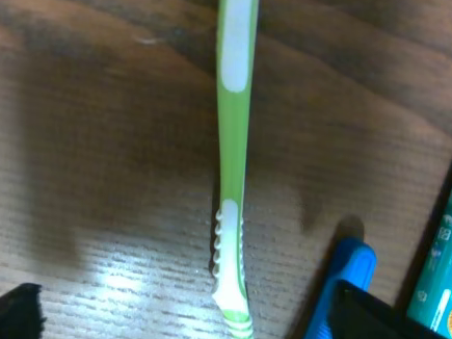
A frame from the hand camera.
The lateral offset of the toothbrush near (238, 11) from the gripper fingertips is 0.7 inches right.
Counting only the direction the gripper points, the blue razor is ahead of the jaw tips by 0.6 inches.
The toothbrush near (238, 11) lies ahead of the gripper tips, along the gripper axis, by 1.3 inches.
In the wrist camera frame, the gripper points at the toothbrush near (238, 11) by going up.
